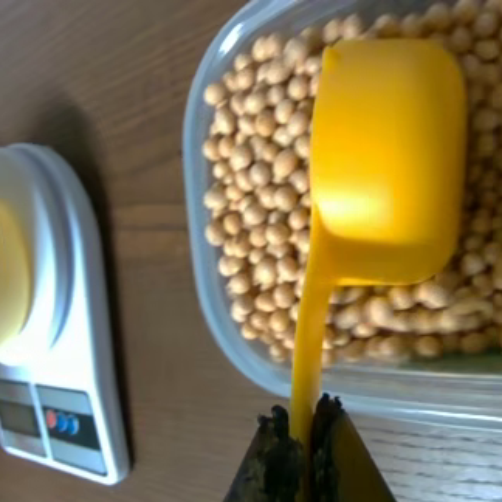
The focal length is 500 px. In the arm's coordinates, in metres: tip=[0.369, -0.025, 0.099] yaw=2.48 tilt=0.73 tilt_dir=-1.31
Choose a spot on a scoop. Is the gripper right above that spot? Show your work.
Scoop: at (389, 121)
Where the gripper would land: (385, 410)
Offset right in the picture ≈ 0.008 m
Offset up in the picture ≈ 0.068 m
Picture right, in the arm's axes = (cos(yaw), sin(yaw)) = (cos(2.48), sin(2.48)) = (-0.789, 0.614)
Picture up, in the arm's axes = (-sin(yaw), cos(yaw)) = (-0.614, -0.789)
Move = offset right × picture right + offset up × picture up = 0.008 × (-0.789, 0.614) + 0.068 × (-0.614, -0.789) = (-0.048, -0.049) m
New position = tip + move = (0.369, -0.025) + (-0.048, -0.049) = (0.321, -0.074) m
Distance to move = √((-0.048)² + (-0.049)²) = 0.069 m
Lined up (within 0.02 m)? 0.069 ≥ 0.02, so no
